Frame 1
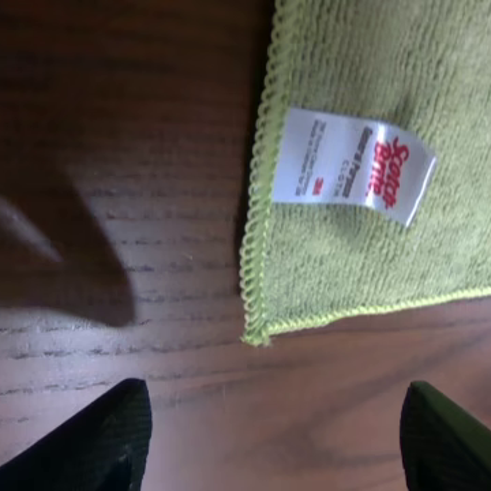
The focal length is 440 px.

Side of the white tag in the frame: right.
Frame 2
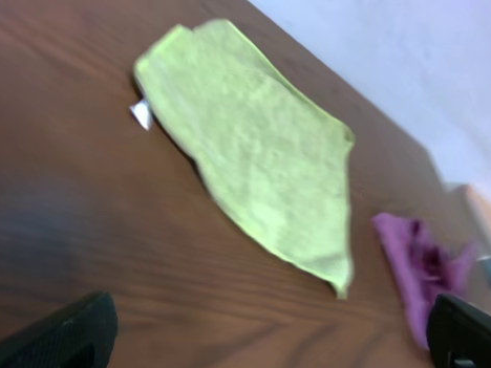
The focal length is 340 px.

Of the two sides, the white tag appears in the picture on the left.
